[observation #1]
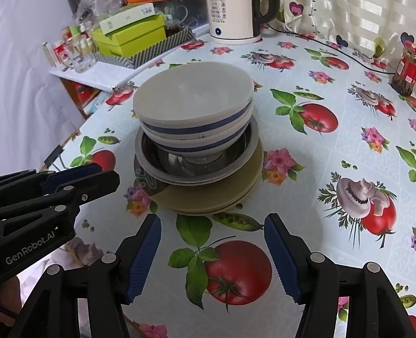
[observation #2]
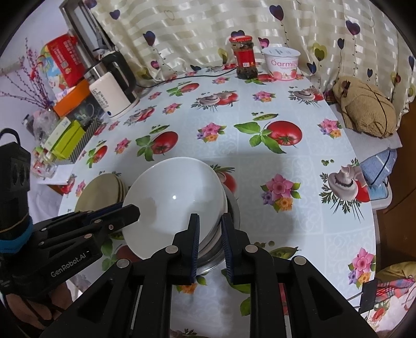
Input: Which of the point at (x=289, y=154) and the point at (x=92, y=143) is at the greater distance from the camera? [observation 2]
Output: point at (x=92, y=143)
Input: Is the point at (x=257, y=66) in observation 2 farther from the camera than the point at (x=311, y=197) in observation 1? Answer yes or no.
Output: Yes.
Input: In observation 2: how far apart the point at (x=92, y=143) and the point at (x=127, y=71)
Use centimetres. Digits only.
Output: 28.1
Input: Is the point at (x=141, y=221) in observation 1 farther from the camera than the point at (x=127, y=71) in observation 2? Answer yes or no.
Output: No.
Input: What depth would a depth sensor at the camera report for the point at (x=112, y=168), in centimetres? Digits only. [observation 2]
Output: 34.4
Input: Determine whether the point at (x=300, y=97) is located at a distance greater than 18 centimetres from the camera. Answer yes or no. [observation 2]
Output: Yes.
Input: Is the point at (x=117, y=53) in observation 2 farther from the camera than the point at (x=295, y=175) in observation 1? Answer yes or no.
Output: Yes.
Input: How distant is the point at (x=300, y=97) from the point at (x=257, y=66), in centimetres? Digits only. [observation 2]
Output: 25.2
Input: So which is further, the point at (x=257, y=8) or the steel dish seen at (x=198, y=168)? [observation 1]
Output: point at (x=257, y=8)
